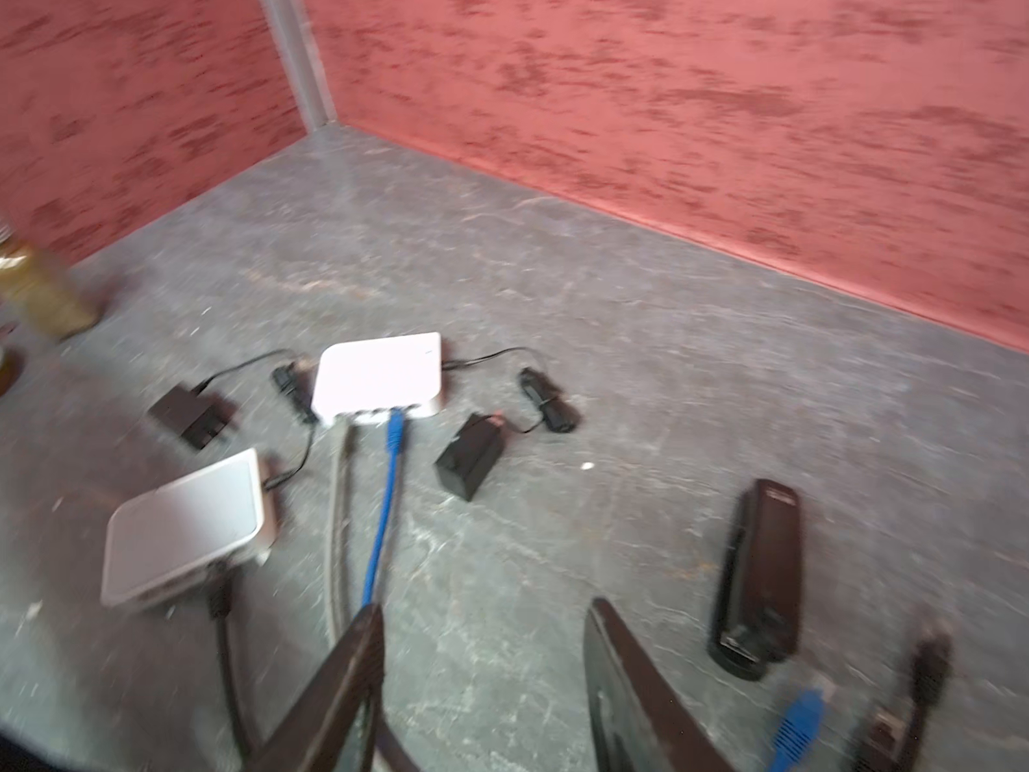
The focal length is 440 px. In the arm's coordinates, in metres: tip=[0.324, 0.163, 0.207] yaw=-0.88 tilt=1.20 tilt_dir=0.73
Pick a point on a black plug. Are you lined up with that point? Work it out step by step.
Black plug: pixel (184, 410)
Spot straight below the gripper: (507, 728)
Error right in the image ~ -0.257 m
Error up in the image ~ 0.199 m
Image right, in the arm's axes = (cos(yaw), sin(yaw)) = (cos(-0.88), sin(-0.88)) = (0.637, -0.771)
Image up, in the arm's axes = (-sin(yaw), cos(yaw)) = (0.771, 0.637)
Move = error right * image right + error up * image up = -0.257 * (0.637, -0.771) + 0.199 * (0.771, 0.637) = (-0.010, 0.325) m
Target = tip + move = (0.324, 0.163) + (-0.010, 0.325) = (0.314, 0.488) m
Length of the move = sqrt((-0.010)**2 + 0.325**2) = 0.325 m
Lined up (within 0.02 m)? 0.325 >= 0.02, so no
